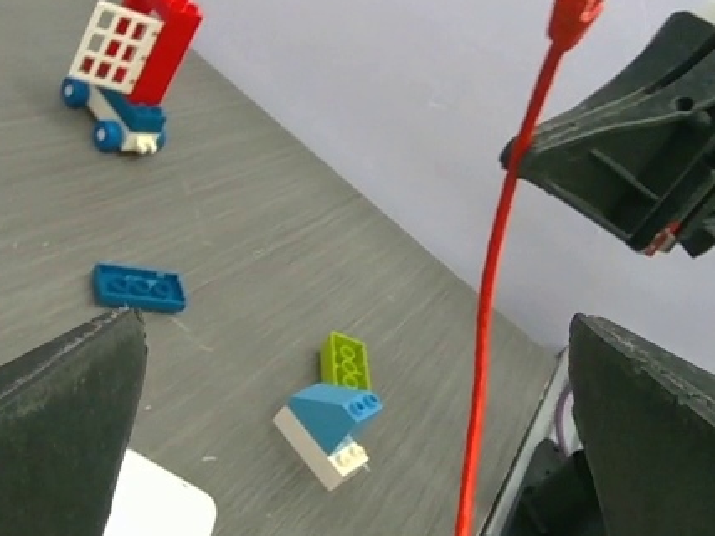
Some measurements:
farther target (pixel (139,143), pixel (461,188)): pixel (461,188)
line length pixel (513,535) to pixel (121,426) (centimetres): 47.2
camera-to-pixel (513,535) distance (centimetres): 54.7
